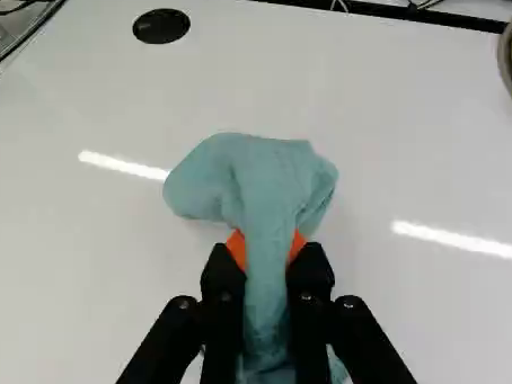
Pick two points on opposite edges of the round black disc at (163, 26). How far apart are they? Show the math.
Actual size ≈ 8.9 cm
Edge pixels: (133, 26), (190, 26)
Size in the image = 190 - 133 = 57 px
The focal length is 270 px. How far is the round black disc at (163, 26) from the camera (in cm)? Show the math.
Distance = focal length · actual size / size in the image = 270 · 8.9 / 57 = 42.2 cm
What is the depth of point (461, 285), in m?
0.251
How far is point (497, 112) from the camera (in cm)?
34.5
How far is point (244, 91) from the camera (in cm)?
36.0
